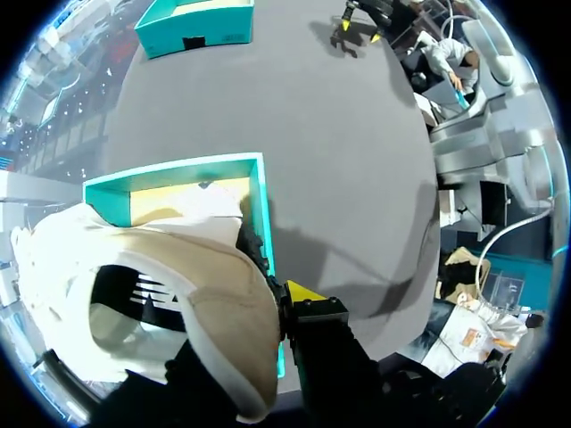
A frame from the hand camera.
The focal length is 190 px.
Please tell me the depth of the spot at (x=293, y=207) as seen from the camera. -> The depth is 38.5 centimeters.
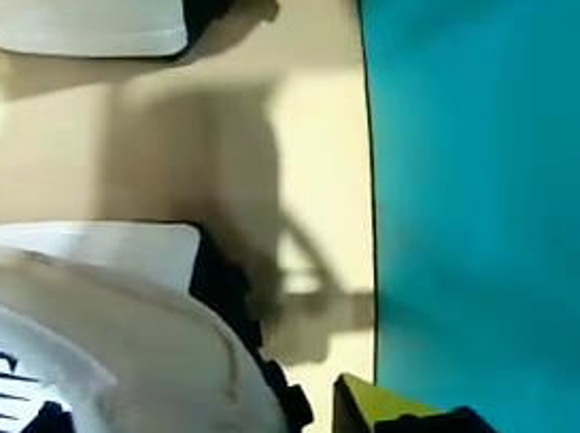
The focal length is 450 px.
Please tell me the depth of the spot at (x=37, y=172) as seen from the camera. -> The depth is 14.0 centimeters.
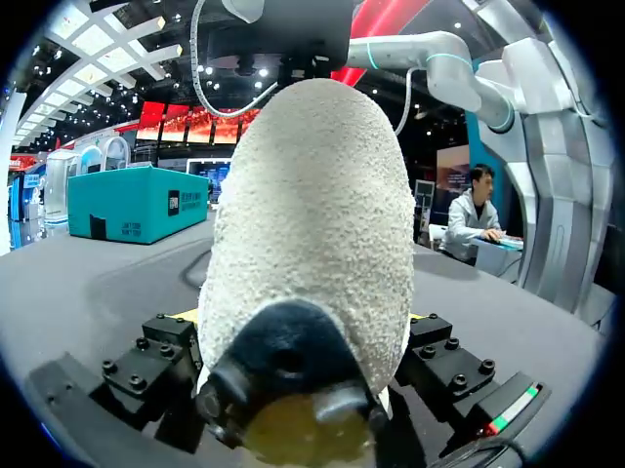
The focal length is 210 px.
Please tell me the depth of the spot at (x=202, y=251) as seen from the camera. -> The depth is 31.3 centimeters.
